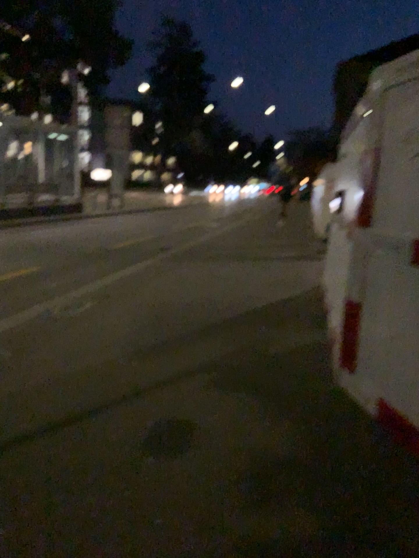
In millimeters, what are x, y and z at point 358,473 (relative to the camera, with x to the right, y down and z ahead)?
(723, 971, 2273)

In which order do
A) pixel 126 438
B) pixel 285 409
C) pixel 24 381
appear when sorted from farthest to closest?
1. pixel 24 381
2. pixel 285 409
3. pixel 126 438

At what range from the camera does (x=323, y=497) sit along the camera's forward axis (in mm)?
2092

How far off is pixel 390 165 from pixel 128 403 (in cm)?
216

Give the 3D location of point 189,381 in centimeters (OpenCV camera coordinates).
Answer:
(-13, 76, 326)

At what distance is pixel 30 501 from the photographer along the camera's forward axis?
1.98m

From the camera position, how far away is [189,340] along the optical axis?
4133 mm

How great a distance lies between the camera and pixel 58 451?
2.35m

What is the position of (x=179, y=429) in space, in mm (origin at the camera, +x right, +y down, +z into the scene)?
(-165, 870, 2605)

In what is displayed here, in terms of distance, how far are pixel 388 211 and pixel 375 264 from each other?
0.34 meters

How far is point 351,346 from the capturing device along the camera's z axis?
330cm

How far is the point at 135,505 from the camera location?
1.98 metres

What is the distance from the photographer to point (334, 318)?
4.38 metres

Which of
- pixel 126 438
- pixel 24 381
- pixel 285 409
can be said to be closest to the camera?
pixel 126 438

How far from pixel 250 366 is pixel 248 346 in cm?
44

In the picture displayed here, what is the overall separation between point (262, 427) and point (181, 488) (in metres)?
0.73

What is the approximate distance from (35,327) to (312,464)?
9.65 ft

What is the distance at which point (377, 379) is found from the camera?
2.90 metres

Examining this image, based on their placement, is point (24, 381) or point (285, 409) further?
point (24, 381)

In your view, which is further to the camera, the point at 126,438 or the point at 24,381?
the point at 24,381

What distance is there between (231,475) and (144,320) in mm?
2599

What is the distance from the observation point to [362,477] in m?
2.24
